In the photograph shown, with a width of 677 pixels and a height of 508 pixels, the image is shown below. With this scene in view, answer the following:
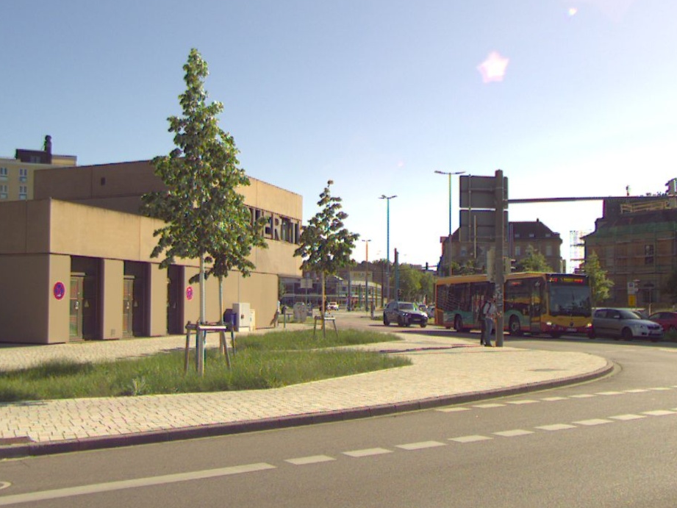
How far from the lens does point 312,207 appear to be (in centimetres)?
2720

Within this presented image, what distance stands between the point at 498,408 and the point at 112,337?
17260mm

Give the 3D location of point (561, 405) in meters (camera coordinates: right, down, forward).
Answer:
(3.01, 1.99, 10.19)

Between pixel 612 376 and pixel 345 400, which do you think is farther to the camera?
pixel 612 376

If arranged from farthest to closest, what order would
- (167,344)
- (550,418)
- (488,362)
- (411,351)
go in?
(167,344) → (411,351) → (488,362) → (550,418)

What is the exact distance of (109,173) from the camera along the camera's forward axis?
3274 cm

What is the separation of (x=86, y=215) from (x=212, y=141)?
12.6 meters

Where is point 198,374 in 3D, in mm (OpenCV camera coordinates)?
(-2385, 1977, 12112)

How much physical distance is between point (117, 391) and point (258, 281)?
88.5 ft

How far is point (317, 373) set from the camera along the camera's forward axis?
1403 centimetres

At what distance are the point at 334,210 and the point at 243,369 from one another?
1512 centimetres

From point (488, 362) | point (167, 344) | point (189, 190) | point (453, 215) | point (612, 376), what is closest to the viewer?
point (189, 190)

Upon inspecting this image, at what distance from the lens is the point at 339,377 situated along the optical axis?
13029mm

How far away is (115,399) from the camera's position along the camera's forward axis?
10.1 m

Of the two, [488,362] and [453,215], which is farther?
[453,215]

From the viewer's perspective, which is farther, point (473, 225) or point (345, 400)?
point (473, 225)

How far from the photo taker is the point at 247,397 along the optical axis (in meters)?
10.1

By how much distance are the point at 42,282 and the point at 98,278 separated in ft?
9.28

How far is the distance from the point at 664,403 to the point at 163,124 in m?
9.55

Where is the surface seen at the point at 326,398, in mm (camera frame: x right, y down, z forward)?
(-191, 2016, 10490)

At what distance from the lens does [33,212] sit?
897 inches

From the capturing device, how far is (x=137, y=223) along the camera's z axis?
27468 millimetres

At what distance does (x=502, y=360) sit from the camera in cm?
1711
